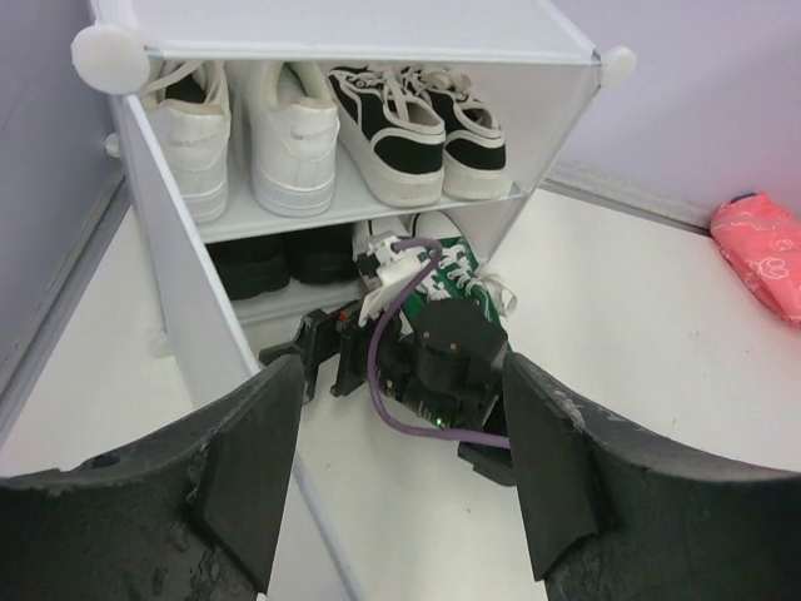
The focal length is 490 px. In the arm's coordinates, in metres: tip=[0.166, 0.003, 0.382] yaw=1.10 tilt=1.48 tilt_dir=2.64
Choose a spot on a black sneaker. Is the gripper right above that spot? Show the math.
Black sneaker: pixel (391, 132)
Where the gripper would land: (290, 539)
Gap right in the image: about 0.037 m
Gap up in the image: about 0.326 m
Image right, in the arm's axes = (cos(yaw), sin(yaw)) = (cos(1.10), sin(1.10)) = (0.454, 0.891)
Image up, in the arm's axes = (-sin(yaw), cos(yaw)) = (-0.891, 0.454)
Move = gap right * image right + gap up * image up = 0.037 * (0.454, 0.891) + 0.326 * (-0.891, 0.454) = (-0.274, 0.181) m
Goal = tip + move = (0.166, 0.003) + (-0.274, 0.181) = (-0.108, 0.184) m
Length of the move = sqrt((-0.274)^2 + 0.181^2) = 0.328 m
Lined up (within 0.02 m)? 0.328 >= 0.02, so no
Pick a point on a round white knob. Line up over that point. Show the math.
Round white knob: pixel (109, 59)
Where the gripper would land: (290, 539)
Gap right in the image: about -0.148 m
Gap up in the image: about 0.189 m
Image right, in the arm's axes = (cos(yaw), sin(yaw)) = (cos(1.10), sin(1.10)) = (0.454, 0.891)
Image up, in the arm's axes = (-sin(yaw), cos(yaw)) = (-0.891, 0.454)
Move = gap right * image right + gap up * image up = -0.148 * (0.454, 0.891) + 0.189 * (-0.891, 0.454) = (-0.236, -0.046) m
Goal = tip + move = (0.166, 0.003) + (-0.236, -0.046) = (-0.070, -0.043) m
Length of the move = sqrt((-0.236)^2 + (-0.046)^2) = 0.240 m
Already lined up (within 0.02 m)? 0.240 >= 0.02, so no
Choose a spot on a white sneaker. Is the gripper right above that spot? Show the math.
White sneaker: pixel (290, 112)
Where the gripper would land: (290, 539)
Gap right in the image: about -0.054 m
Gap up in the image: about 0.269 m
Image right, in the arm's axes = (cos(yaw), sin(yaw)) = (cos(1.10), sin(1.10)) = (0.454, 0.891)
Image up, in the arm's axes = (-sin(yaw), cos(yaw)) = (-0.891, 0.454)
Move = gap right * image right + gap up * image up = -0.054 * (0.454, 0.891) + 0.269 * (-0.891, 0.454) = (-0.264, 0.074) m
Goal = tip + move = (0.166, 0.003) + (-0.264, 0.074) = (-0.098, 0.077) m
Length of the move = sqrt((-0.264)^2 + 0.074^2) = 0.274 m
Lined up (within 0.02 m)? 0.274 >= 0.02, so no
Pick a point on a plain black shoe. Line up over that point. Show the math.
Plain black shoe: pixel (252, 263)
Where the gripper would land: (290, 539)
Gap right in the image: about -0.076 m
Gap up in the image: about 0.250 m
Image right, in the arm's axes = (cos(yaw), sin(yaw)) = (cos(1.10), sin(1.10)) = (0.454, 0.891)
Image up, in the arm's axes = (-sin(yaw), cos(yaw)) = (-0.891, 0.454)
Move = gap right * image right + gap up * image up = -0.076 * (0.454, 0.891) + 0.250 * (-0.891, 0.454) = (-0.257, 0.046) m
Goal = tip + move = (0.166, 0.003) + (-0.257, 0.046) = (-0.091, 0.049) m
Length of the move = sqrt((-0.257)^2 + 0.046^2) = 0.261 m
Already lined up (within 0.02 m)? 0.261 >= 0.02, so no
